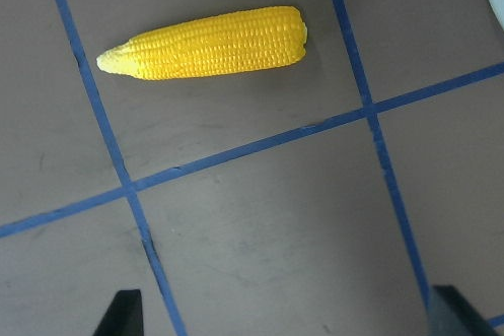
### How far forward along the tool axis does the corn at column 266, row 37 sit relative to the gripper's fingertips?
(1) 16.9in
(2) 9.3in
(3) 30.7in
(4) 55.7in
(2) 9.3in

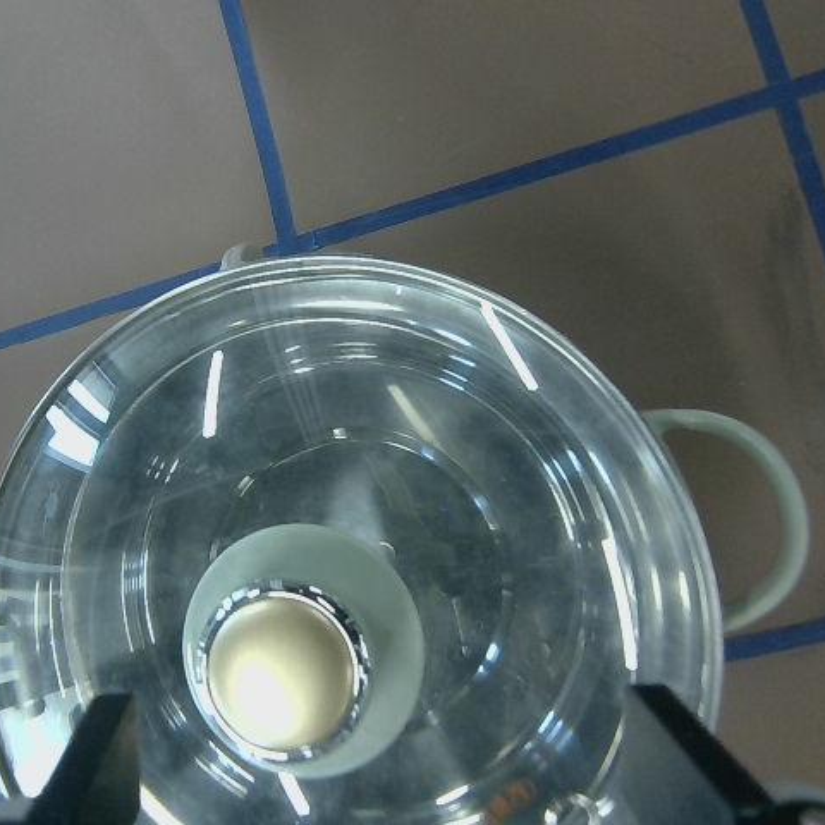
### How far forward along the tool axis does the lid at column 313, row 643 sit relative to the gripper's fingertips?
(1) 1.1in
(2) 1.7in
(2) 1.7in

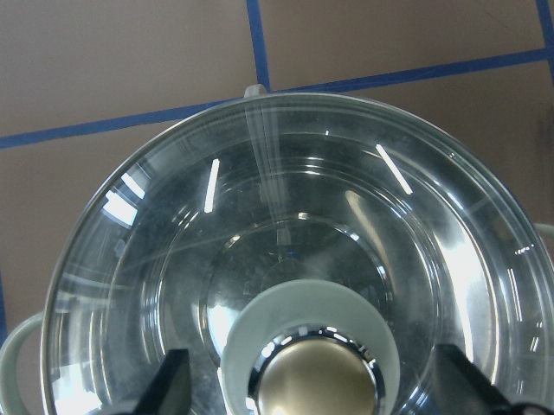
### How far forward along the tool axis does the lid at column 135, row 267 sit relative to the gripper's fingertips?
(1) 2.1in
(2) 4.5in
(1) 2.1in

